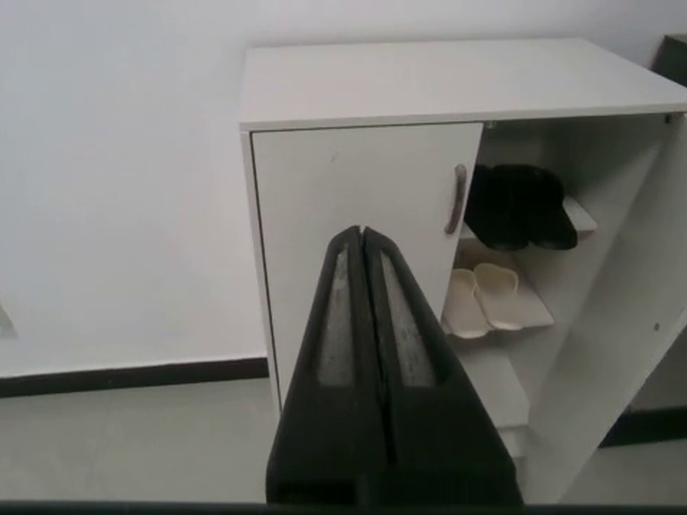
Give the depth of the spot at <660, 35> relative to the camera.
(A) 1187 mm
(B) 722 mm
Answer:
(B) 722 mm
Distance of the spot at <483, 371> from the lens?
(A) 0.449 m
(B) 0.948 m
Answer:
(B) 0.948 m
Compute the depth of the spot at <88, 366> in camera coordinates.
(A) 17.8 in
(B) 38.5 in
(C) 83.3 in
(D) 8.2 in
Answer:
(B) 38.5 in
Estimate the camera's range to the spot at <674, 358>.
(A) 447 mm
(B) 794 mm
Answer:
(B) 794 mm
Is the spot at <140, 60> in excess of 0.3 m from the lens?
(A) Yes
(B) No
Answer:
(A) Yes
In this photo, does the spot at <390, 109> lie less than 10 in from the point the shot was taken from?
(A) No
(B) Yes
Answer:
(A) No
